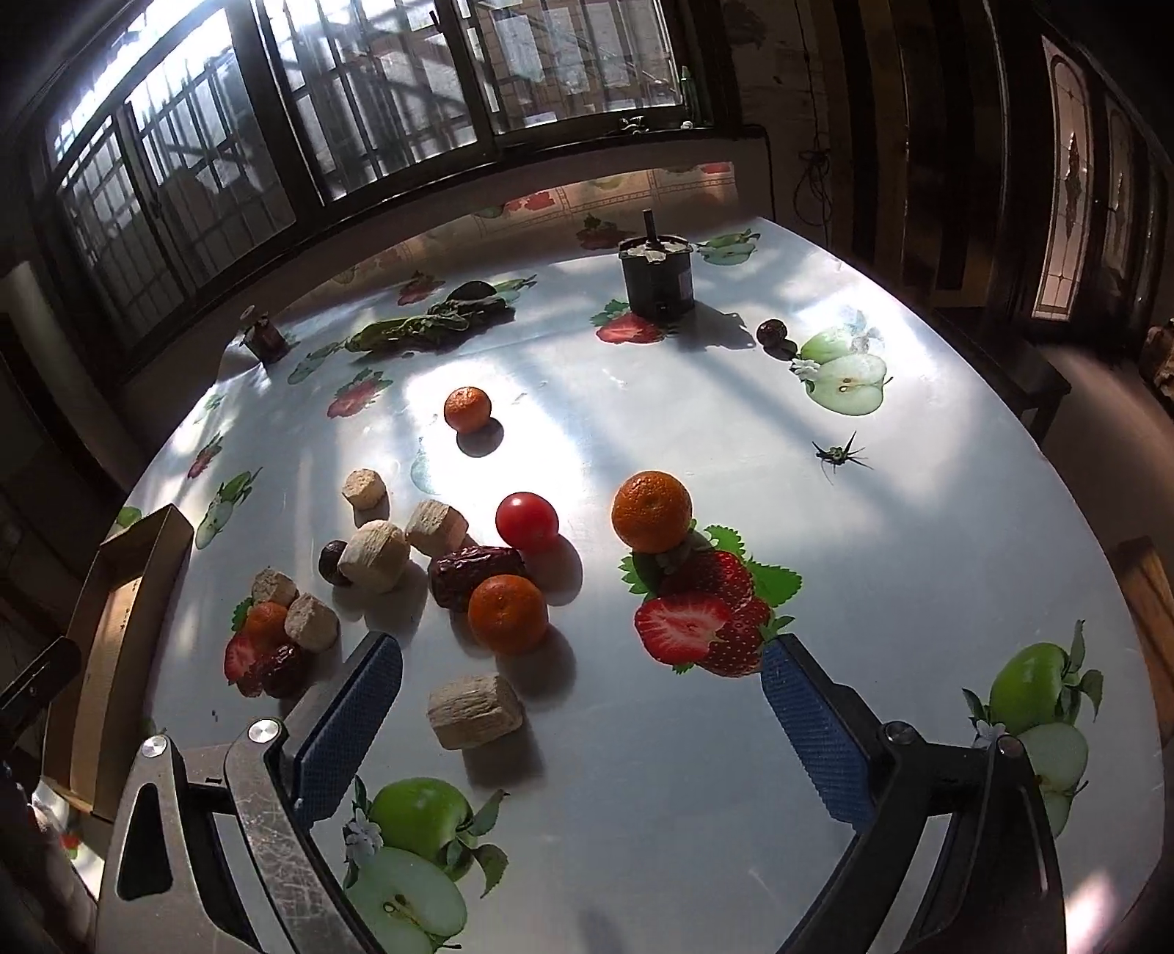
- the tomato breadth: 3 cm
